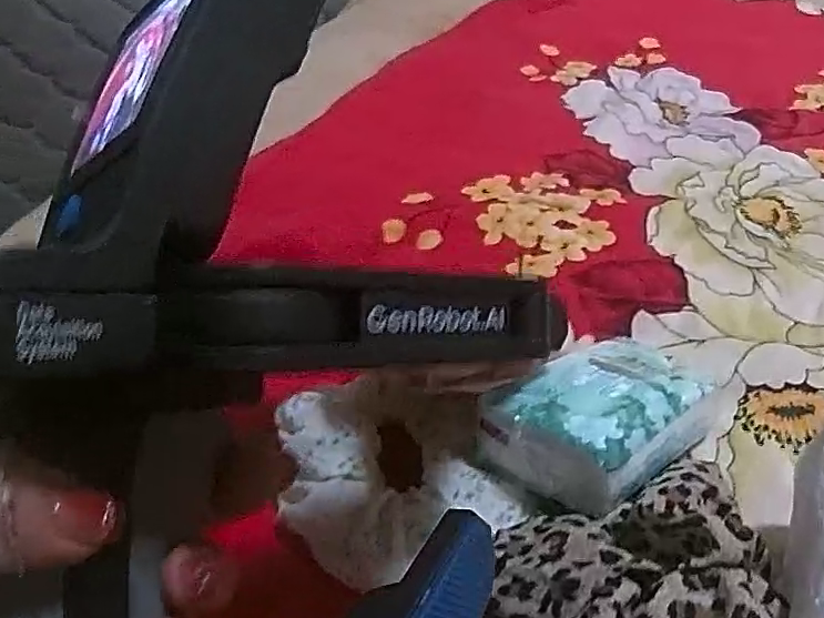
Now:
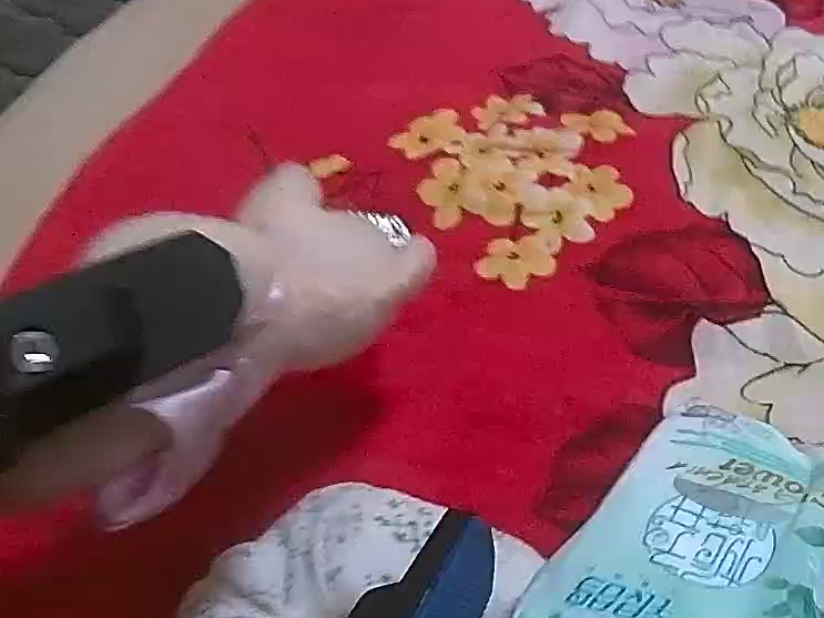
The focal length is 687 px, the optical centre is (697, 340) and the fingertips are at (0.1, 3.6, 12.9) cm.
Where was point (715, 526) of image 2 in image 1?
[602, 375]
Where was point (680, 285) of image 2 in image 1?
[632, 290]
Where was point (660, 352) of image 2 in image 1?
[611, 326]
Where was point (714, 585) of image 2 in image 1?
[591, 392]
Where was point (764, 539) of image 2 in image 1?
[627, 383]
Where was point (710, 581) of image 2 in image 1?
[589, 391]
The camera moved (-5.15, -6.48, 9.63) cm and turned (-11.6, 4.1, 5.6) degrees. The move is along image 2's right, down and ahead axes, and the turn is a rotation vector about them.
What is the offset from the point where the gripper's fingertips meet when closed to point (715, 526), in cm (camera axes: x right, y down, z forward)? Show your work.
Match in image 1: (602, 375)
Lens distortion: small
Corrected for the turn = (602, 375) rotated by (11.6, -4.1, -5.6) degrees = (547, 247)
Shift in y = 247 - 526 = -279 px
Pixels from centre = 247 - 340 = -93 px
Depth = (focal length * move down - pixels from centre * move ahead) / shift = (687 * (-6.48) - (-93) * 9.63) / (-279) = (-4451.76 - (-895.59)) / (-279) = -3556.17 / (-279) = 12.7 cm
Right of the camera = (x - centre x) * depth / focal length = (715 - 697) * 12.7 / 687 = 0.3 cm
Down from the camera = (y - centre y) * depth / focal length = (526 - 340) * 12.7 / 687 = 3.4 cm
Offset = (right, down, depth) - fingertips = (0.3, 3.4, 12.7) - (0.1, 3.6, 12.9) = (0.2, -0.2, -0.2) cm
Would closing now pinch that exact spot? yes
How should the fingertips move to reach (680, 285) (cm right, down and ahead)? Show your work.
Match in image 1: (632, 290)
Lens distortion: small
Corrected for the turn = (632, 290) rotated by (11.6, -4.1, -5.6) degrees = (567, 155)
Shift in y = 155 - 285 = -130 px
Pixels from centre = 155 - 340 = -185 px
Depth = (focal length * move down - pixels from centre * move ahead) / shift = (687 * (-6.48) - (-185) * 9.63) / (-130) = (-4451.76 - (-1781.55)) / (-130) = -2670.21 / (-130) = 20.5 cm
Right of the camera = (x - centre x) * depth / focal length = (680 - 697) * 20.5 / 687 = -0.5 cm
Down from the camera = (y - centre y) * depth / focal length = (285 - 340) * 20.5 / 687 = -1.6 cm
Offset = (right, down, depth) - fingertips = (-0.5, -1.6, 20.5) - (0.1, 3.6, 12.9) = (-0.6, -5.2, 7.6) cm
Would closing now pinch that exact spot? no
